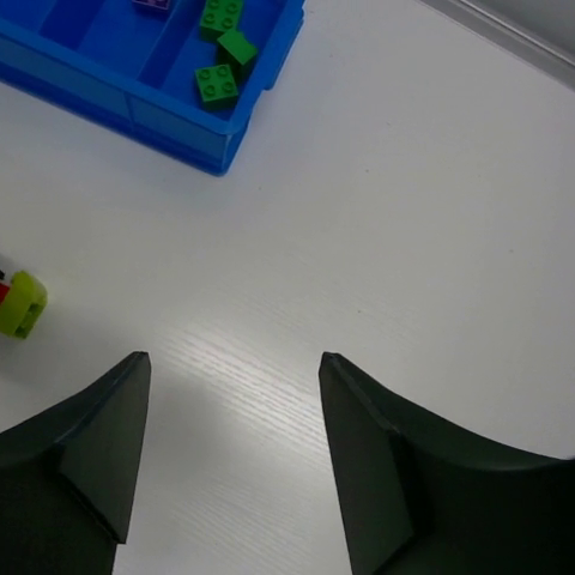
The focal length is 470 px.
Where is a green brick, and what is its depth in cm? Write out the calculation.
Pixel: (217, 84)
Endpoints: (213, 67), (222, 109)
Span in the image = √((222 − 213)² + (109 − 67)²) = 43 px
Real span ≈ 3.5 cm
Depth = focal length × real span / span in the image = 470 × 3.5 / 43 = 38.3 cm
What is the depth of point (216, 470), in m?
0.368
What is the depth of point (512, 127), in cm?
45.5
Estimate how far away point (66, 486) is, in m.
0.075
